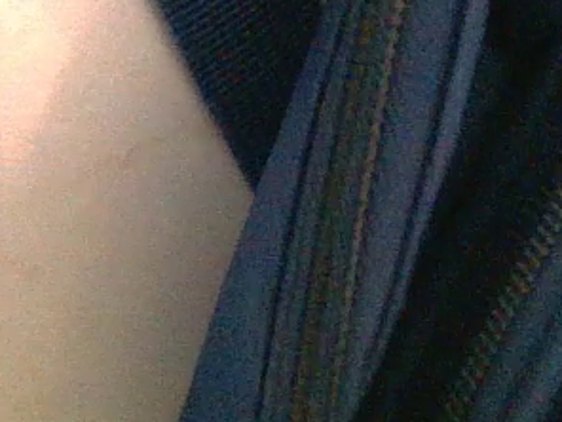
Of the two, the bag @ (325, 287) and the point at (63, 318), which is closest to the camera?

The bag @ (325, 287) is closer.

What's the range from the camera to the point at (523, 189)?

It's roughly 96 mm from the lens.

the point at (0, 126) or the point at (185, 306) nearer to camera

The point at (0, 126) is in front.

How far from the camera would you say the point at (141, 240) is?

Roughly 102 mm from the viewpoint.

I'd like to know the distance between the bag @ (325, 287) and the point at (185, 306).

approx 41 mm

